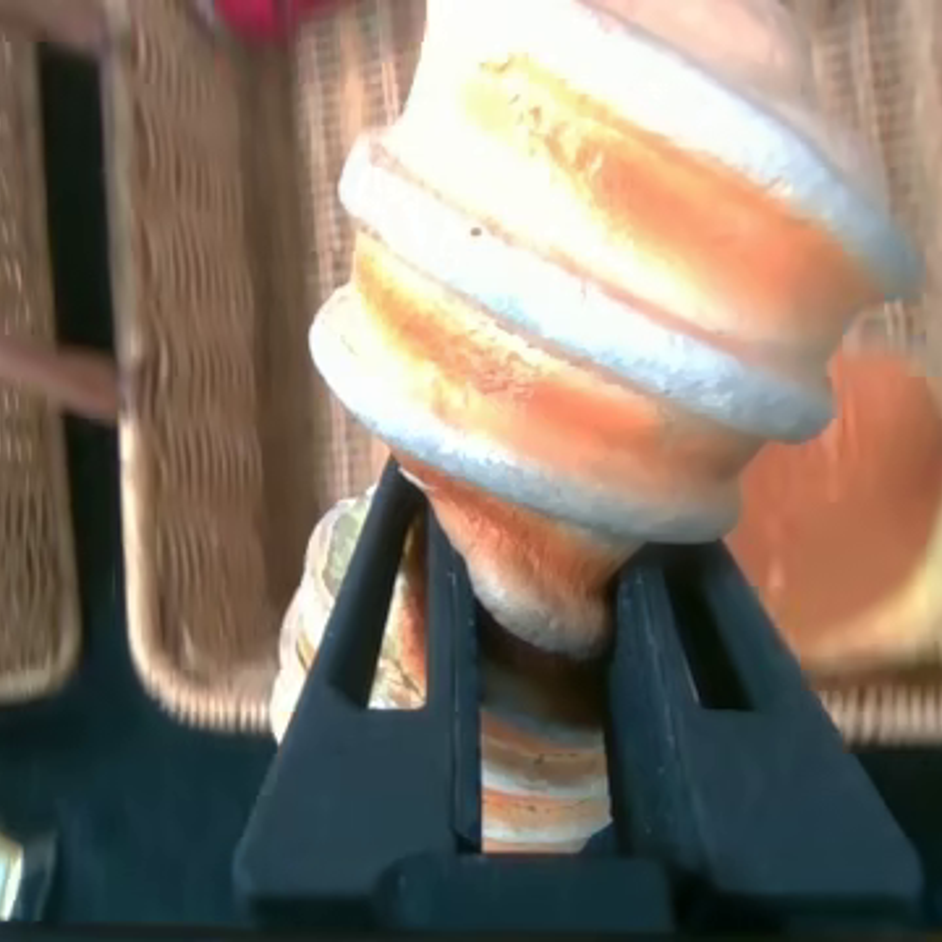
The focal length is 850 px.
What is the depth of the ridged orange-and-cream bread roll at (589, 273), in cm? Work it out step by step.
Physical size ≈ 5.2 cm
Opposite edges: (371, 428), (818, 113)
Apparent size = sqrt((818 - 371)^2 + (428 - 113)^2) = 547 px
Distance = focal length * physical size / apparent size = 850 * 5.2 / 547 = 8.1 cm
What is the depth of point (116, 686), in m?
0.323
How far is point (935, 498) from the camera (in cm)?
17.9
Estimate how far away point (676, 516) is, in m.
0.087
